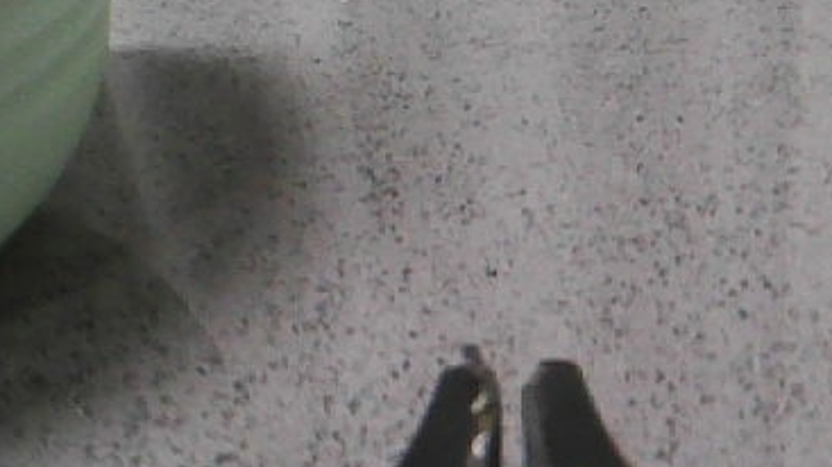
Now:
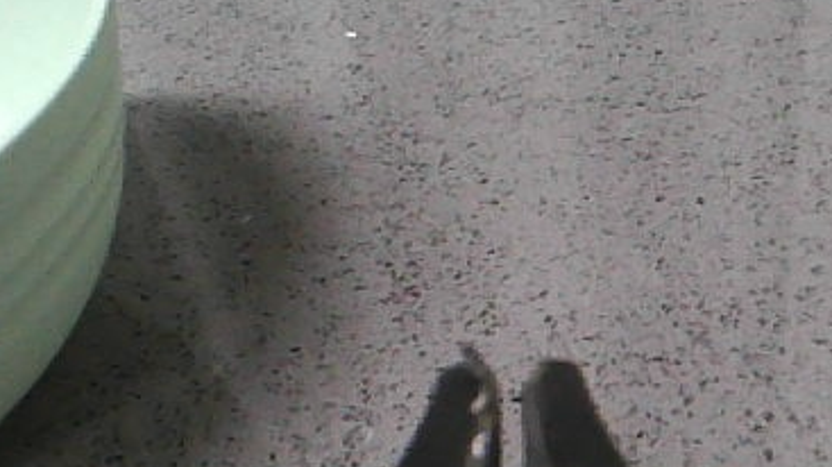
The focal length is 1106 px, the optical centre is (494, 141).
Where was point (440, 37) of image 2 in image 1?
[430, 1]
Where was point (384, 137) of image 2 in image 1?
[370, 75]
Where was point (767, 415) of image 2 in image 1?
[743, 282]
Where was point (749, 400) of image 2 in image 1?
[725, 270]
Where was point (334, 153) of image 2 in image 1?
[320, 87]
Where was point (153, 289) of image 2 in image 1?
[133, 192]
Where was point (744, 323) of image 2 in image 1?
[722, 211]
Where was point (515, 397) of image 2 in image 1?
on the gripper
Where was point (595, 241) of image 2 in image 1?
[575, 151]
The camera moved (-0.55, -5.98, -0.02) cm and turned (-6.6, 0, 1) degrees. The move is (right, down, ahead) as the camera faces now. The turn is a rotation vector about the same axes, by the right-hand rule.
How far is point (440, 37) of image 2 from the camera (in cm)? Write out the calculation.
In image 1: (430, 1)
Lens distortion: small
With the camera's turn undone = (430, 1) rotated by (6.6, 0, -1) degrees = (425, -130)
Shift in y = -130 − 37 = -167 px
Pixels from centre = -130 − 141 = -271 px
Depth = (focal length × move down − pixels from centre × move ahead) ÷ shift = (1106 × (-5.98) − (-271) × (-0.02)) ÷ (-167) = (-6613.88 − 5.42) ÷ (-167) = -6619.3 ÷ (-167) = 39.6 cm
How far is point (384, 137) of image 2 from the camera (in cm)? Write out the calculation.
In image 1: (370, 75)
Lens distortion: small
With the camera's turn undone = (370, 75) rotated by (6.6, 0, -1) degrees = (366, -52)
Shift in y = -52 − 137 = -189 px
Pixels from centre = -52 − 141 = -193 px
Depth = (focal length × move down − pixels from centre × move ahead) ÷ shift = (1106 × (-5.98) − (-193) × (-0.02)) ÷ (-189) = (-6613.88 − 3.86) ÷ (-189) = -6617.74 ÷ (-189) = 35.0 cm
